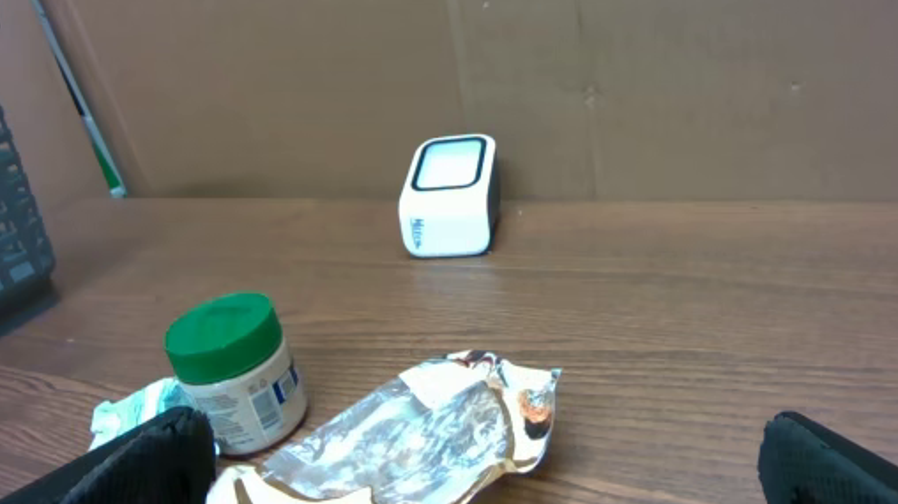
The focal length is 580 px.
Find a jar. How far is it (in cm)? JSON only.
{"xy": [225, 345], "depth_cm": 32.8}
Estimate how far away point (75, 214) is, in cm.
90.2
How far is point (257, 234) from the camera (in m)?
0.706
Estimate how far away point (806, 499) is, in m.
0.081
